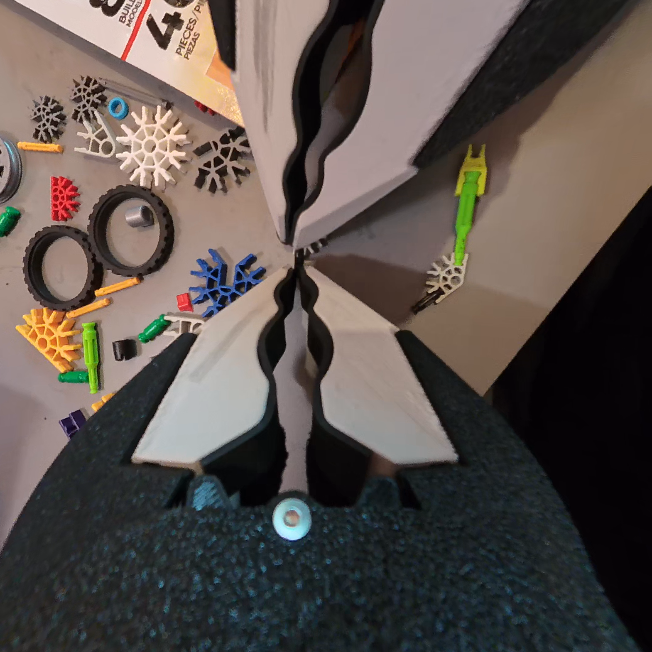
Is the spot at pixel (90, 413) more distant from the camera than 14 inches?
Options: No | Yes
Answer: No
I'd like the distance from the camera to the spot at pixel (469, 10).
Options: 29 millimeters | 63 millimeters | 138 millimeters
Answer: 63 millimeters
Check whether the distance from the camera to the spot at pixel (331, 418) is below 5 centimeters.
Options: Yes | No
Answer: No
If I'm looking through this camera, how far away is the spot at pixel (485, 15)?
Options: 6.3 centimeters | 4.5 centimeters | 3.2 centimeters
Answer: 6.3 centimeters
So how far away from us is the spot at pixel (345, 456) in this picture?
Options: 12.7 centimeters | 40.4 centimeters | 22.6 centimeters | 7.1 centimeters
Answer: 7.1 centimeters
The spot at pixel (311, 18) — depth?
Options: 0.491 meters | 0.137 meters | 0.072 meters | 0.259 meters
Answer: 0.072 meters
